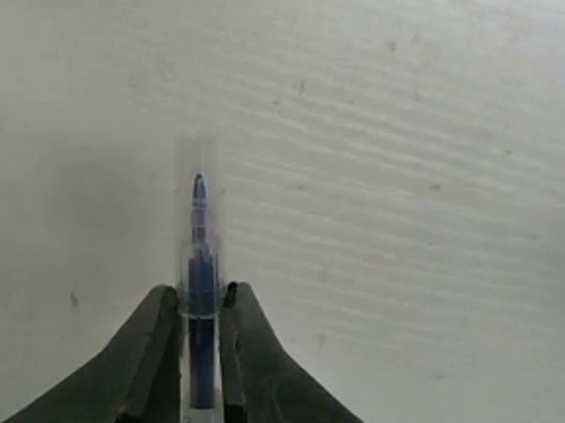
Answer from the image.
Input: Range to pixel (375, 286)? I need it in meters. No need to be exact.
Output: 0.21
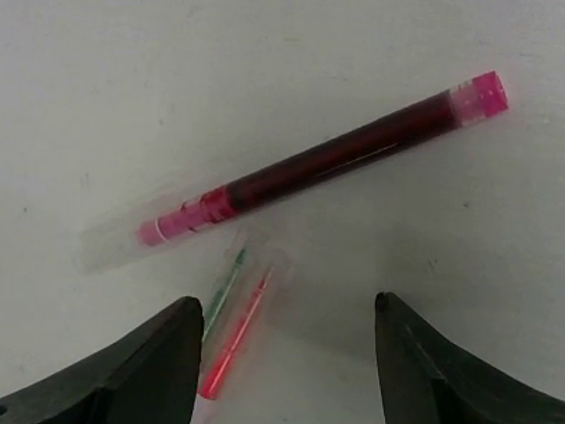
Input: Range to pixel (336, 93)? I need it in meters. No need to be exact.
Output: 0.14
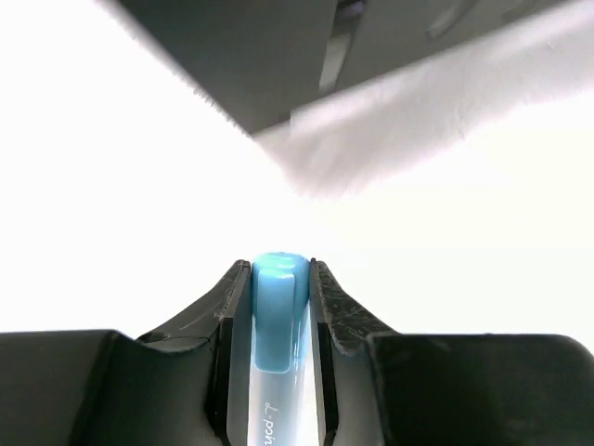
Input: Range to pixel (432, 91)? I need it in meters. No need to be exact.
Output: 0.15
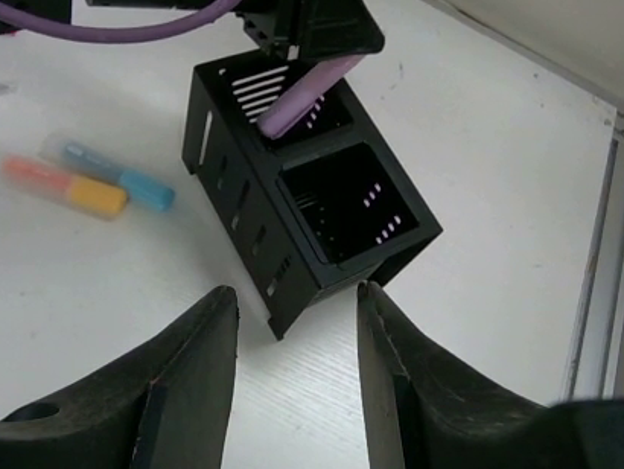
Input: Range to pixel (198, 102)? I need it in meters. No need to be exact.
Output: 0.45
